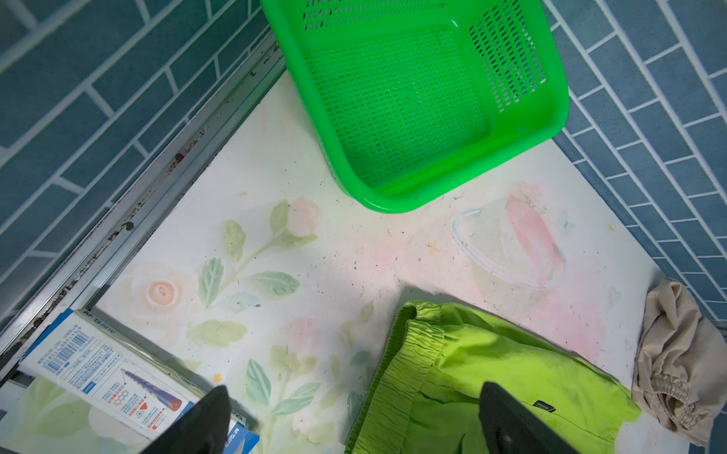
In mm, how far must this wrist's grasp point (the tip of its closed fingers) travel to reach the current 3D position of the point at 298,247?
232

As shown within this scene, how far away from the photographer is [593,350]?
20.32 inches

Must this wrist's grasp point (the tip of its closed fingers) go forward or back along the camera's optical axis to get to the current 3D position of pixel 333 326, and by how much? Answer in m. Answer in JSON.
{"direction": "forward", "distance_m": 0.225}

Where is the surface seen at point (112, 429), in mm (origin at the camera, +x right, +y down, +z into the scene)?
(-215, 152, 225)

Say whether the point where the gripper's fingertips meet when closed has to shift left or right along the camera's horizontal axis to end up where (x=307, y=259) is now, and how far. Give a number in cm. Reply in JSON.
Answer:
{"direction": "left", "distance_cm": 5.8}

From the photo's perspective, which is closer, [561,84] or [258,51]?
[258,51]

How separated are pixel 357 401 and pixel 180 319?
224 mm

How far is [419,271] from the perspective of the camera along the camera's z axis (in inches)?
14.68

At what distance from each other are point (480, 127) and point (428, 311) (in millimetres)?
313

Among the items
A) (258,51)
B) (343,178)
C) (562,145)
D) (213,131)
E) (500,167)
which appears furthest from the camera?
(562,145)

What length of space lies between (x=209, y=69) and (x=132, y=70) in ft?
0.27

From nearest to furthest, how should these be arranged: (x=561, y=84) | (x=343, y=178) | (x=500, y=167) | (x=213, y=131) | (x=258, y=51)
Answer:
(x=343, y=178) → (x=213, y=131) → (x=258, y=51) → (x=561, y=84) → (x=500, y=167)

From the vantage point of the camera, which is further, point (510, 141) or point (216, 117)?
point (510, 141)

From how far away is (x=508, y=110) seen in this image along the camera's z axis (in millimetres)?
419

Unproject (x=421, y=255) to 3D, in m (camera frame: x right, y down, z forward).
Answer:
(0.098, 0.015, 0.376)

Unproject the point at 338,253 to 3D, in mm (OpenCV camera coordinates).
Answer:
(-21, 10, 329)

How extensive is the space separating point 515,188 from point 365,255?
0.33 m

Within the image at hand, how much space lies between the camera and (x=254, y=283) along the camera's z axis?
0.29 metres

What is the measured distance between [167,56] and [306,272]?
242 mm

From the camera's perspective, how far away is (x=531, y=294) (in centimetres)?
46.0

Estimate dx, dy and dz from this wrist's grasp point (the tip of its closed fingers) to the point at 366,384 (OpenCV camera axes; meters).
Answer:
(0.016, 0.117, 0.235)

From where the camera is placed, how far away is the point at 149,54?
0.738 feet

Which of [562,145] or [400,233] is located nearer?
[400,233]

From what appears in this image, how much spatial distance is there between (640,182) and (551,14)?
36.4 centimetres

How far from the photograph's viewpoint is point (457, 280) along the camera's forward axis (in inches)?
15.69

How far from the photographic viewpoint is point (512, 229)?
45.5 cm

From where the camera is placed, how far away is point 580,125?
46.4 cm
